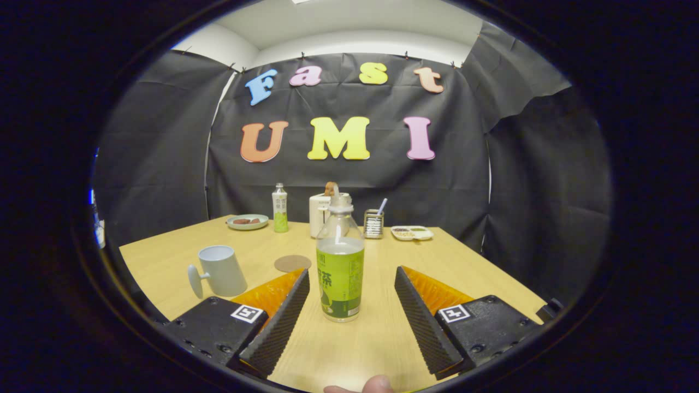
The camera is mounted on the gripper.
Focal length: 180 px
[INFO] the spot at x=311, y=203 z distance from camera: 609 millimetres
[INFO] the spot at x=253, y=194 z distance from camera: 919 millimetres
[INFO] the spot at x=252, y=244 camera distance: 504 millimetres
[INFO] lens-to-spot at x=446, y=192 distance: 843 millimetres
[INFO] the spot at x=227, y=288 distance from lens: 207 millimetres
[INFO] the spot at x=253, y=194 to the spot at x=446, y=192 dist: 1093 millimetres
[INFO] distance camera to the spot at x=381, y=75: 850 millimetres
